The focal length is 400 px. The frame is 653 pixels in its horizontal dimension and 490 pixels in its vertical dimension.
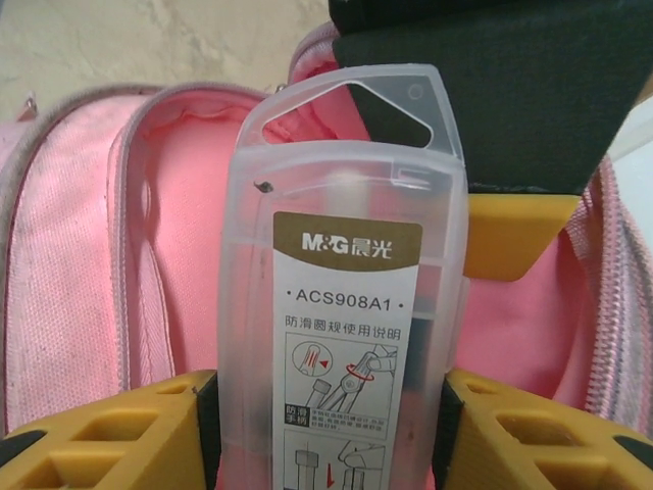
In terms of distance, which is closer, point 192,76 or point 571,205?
point 571,205

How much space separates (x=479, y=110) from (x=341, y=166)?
2.9 cm

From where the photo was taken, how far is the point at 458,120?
0.255 feet

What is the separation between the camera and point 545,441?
71mm

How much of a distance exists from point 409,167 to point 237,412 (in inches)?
2.37

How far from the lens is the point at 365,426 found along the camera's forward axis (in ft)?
0.254

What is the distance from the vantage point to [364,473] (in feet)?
0.260

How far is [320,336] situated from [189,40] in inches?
15.57

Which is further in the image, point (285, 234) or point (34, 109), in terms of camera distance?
point (34, 109)

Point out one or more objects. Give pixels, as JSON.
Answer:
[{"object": "clear plastic case", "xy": [341, 255]}, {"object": "bag", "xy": [70, 275]}]

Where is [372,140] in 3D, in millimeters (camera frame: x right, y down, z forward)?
(10, -21, 85)

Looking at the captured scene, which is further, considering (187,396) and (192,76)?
(192,76)

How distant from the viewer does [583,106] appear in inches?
2.67

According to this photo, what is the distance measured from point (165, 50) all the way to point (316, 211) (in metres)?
0.366

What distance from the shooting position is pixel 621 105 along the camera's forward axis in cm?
6.5

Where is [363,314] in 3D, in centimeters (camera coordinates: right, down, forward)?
(0.7, 1.3, 7.3)

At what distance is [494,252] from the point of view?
3.60 inches

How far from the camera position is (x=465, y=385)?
81 mm
